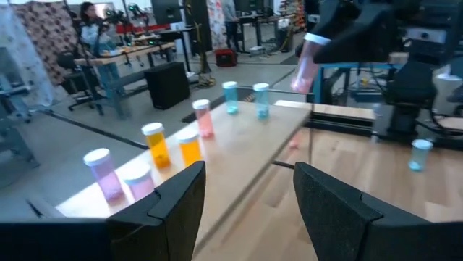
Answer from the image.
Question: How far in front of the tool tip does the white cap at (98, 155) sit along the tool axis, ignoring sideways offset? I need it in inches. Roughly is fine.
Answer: 6 in.

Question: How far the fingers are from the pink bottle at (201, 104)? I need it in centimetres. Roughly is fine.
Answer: 29 cm.

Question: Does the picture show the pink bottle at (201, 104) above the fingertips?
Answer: Yep.

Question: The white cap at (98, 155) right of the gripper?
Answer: Nope.

